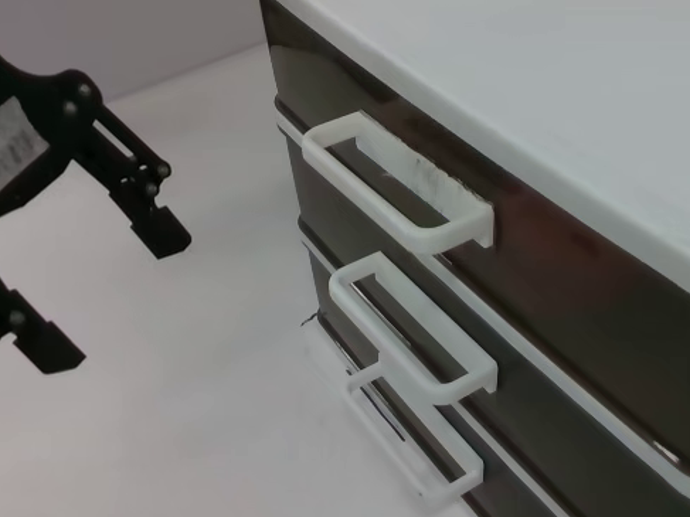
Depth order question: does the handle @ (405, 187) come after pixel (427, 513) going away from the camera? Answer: No
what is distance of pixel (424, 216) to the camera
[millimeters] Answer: 390
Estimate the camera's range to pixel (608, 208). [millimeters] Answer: 281
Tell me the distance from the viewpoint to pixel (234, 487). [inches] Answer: 21.7
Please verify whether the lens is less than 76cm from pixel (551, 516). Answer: Yes
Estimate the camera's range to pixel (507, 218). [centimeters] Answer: 33.9
